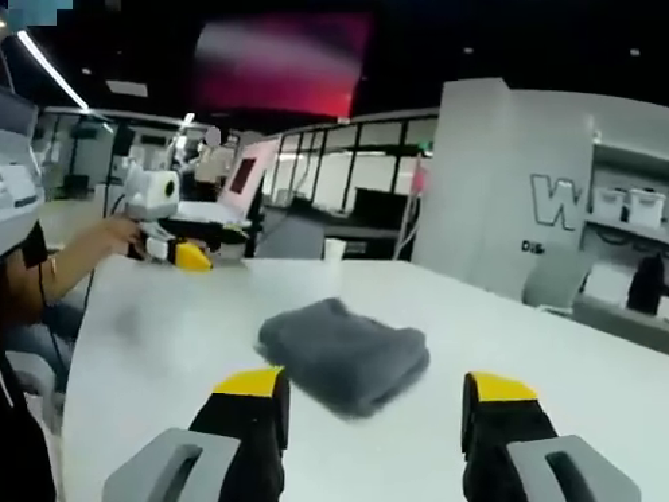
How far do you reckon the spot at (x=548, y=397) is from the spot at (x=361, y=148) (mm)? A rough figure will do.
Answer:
about 4628 millimetres
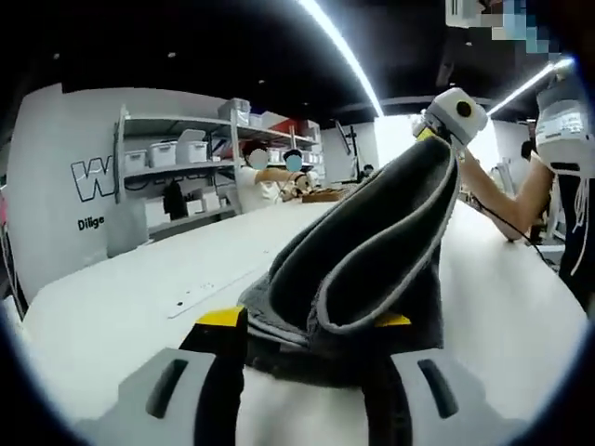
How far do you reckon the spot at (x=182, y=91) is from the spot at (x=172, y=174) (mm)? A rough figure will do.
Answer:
about 1394 millimetres
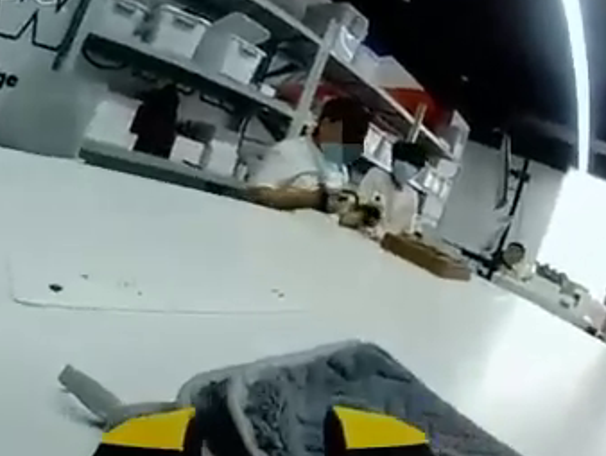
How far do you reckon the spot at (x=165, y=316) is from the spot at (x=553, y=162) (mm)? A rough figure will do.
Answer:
about 6167 millimetres
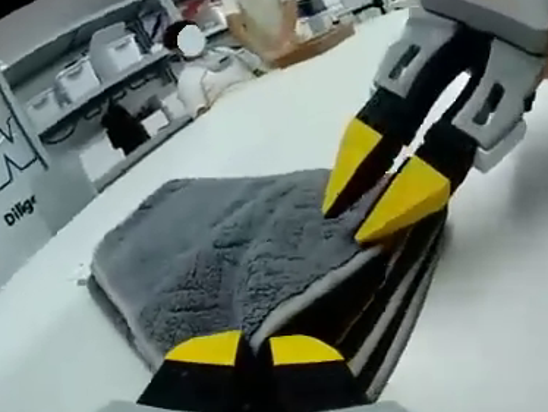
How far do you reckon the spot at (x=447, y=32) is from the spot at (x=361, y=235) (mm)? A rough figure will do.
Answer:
about 117 millimetres
